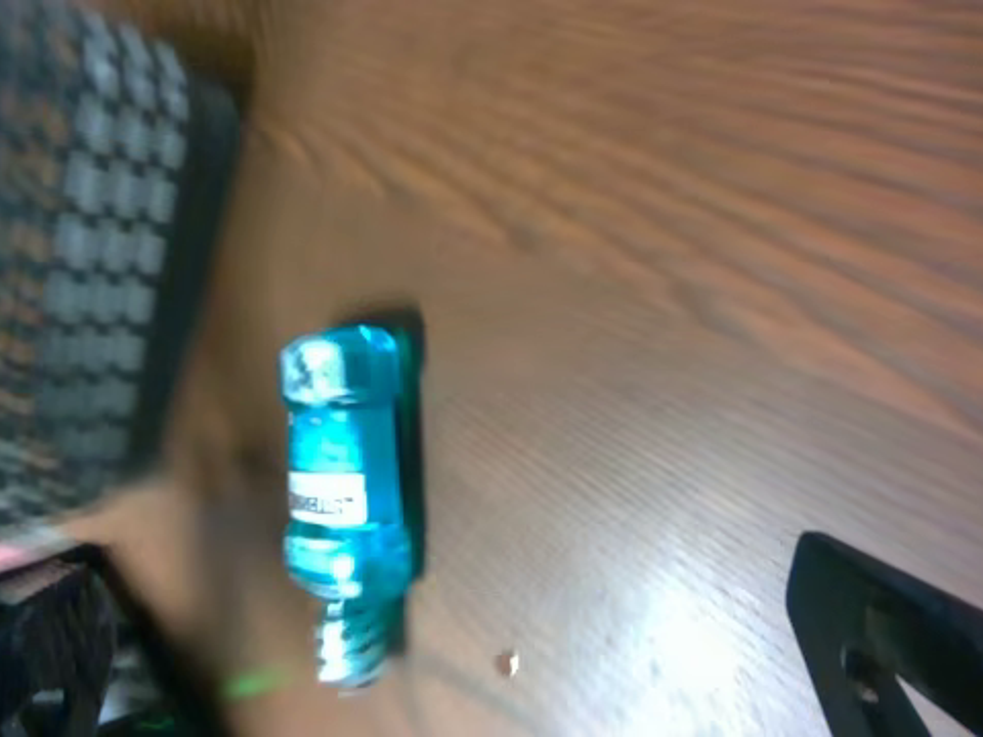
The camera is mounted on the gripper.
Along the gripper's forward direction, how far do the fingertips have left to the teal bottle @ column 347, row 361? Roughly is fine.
About 0.22 m, forward only.
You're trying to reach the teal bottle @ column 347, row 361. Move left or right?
Should be left.
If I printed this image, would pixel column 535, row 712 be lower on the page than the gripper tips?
Yes.
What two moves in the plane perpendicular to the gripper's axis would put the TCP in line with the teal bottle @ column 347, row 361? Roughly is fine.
It's 0.04 m to the left and 0.06 m down.
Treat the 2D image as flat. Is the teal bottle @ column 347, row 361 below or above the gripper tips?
The teal bottle @ column 347, row 361 appears above the gripper tips in the 2D image.
